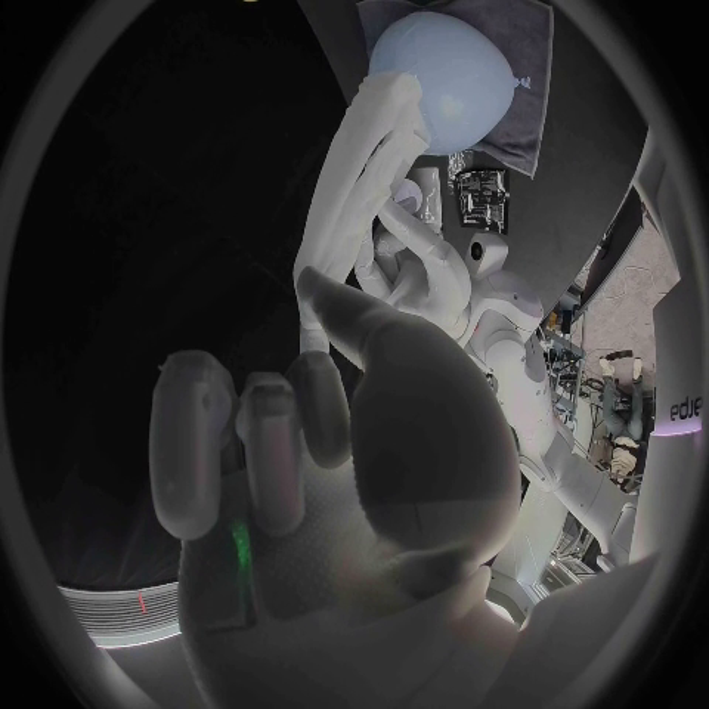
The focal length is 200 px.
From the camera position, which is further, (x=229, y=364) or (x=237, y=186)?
(x=229, y=364)

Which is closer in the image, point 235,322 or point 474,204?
point 474,204

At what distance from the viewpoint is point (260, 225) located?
508 millimetres

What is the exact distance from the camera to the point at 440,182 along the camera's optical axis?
37.5 centimetres

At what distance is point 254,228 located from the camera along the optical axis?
1.628ft

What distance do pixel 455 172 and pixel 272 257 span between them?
54.7 centimetres

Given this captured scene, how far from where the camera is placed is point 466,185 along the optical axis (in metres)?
0.34

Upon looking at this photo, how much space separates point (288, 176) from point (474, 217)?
0.54 metres

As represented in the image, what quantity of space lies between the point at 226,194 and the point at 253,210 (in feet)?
0.30

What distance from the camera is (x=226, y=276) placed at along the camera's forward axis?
479 mm

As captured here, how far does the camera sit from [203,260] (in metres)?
0.41

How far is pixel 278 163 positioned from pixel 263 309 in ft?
1.23

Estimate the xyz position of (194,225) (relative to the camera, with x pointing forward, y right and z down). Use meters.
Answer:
(0.358, -0.378, -0.253)

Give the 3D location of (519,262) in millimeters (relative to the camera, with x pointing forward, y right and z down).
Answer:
(408, 474, -205)

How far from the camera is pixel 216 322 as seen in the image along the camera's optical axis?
493 millimetres

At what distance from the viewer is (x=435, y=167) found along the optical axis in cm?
35.3

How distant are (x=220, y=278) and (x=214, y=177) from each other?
0.22m

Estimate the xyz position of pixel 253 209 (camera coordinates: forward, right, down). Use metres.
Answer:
(0.470, -0.272, -0.332)

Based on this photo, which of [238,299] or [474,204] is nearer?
[474,204]

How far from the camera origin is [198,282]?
417 mm

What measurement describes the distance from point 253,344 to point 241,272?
0.658 feet
